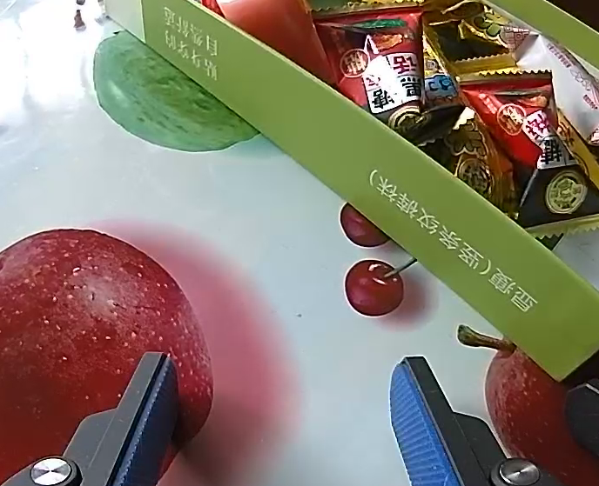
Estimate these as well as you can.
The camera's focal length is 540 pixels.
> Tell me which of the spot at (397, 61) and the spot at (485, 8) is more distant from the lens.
The spot at (485, 8).
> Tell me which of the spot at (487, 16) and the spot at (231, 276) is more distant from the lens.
The spot at (487, 16).
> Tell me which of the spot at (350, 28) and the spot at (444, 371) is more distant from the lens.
The spot at (350, 28).
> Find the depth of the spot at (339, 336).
Approximately 14.1 cm.
